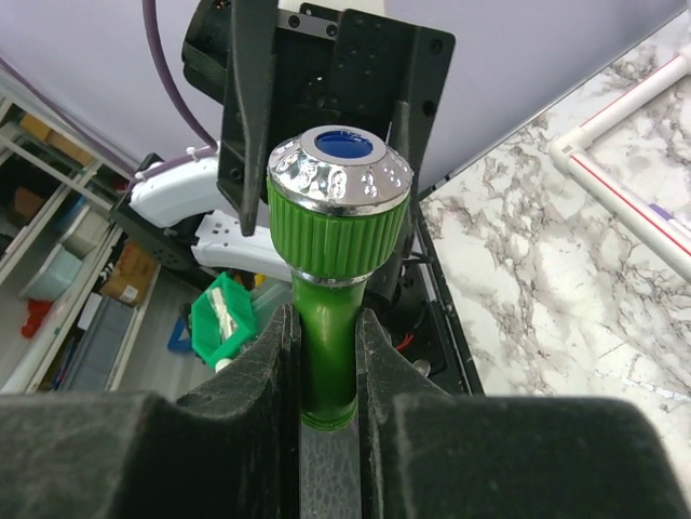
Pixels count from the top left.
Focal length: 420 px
1. distance camera the spot at pixel (235, 235)
Roughly is fine.
52 cm
2. Which is nearest the camera out of the spot at pixel (497, 494) and the spot at pixel (420, 84)?
The spot at pixel (497, 494)
3. Less than 110 cm from the camera: is that where the spot at pixel (393, 343) is? (Y/N)
Y
4. What's the distance from my viewpoint to the spot at pixel (461, 476)? Roughly is fine.
3 cm
5. how far is it the spot at pixel (235, 235) to the spot at pixel (393, 343)
Roughly is fine.
26 cm
6. 22 cm — is the spot at pixel (566, 195) closer than that to the camera? (Y/N)
N
7. Report the depth value at the spot at pixel (16, 265). Roughly is fine.
212 cm
